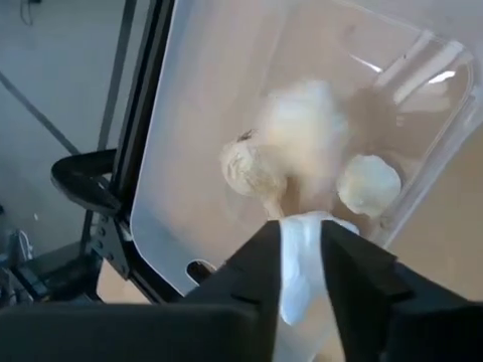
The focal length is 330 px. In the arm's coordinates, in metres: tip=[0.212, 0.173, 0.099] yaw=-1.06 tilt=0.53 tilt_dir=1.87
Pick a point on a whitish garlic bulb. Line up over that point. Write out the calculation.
Whitish garlic bulb: at (369, 182)
Going straight down, the gripper lands at: (369, 183)
Gap right in the picture: about 0.000 m
Gap up in the picture: about 0.000 m
Picture right, in the arm's axes = (cos(yaw), sin(yaw)) = (cos(-1.06), sin(-1.06)) = (0.489, -0.872)
Picture up, in the arm's axes = (-sin(yaw), cos(yaw)) = (0.872, 0.489)
Move = gap right * picture right + gap up * picture up = 0.000 * (0.489, -0.872) + 0.000 * (0.872, 0.489) = (0.000, 0.000) m
Goal = tip + move = (0.212, 0.173) + (0.000, 0.000) = (0.212, 0.173) m
Length of the move = sqrt(0.000^2 + 0.000^2) = 0.000 m
Lined up before the move (within 0.02 m)? 0.000 < 0.02, so yes
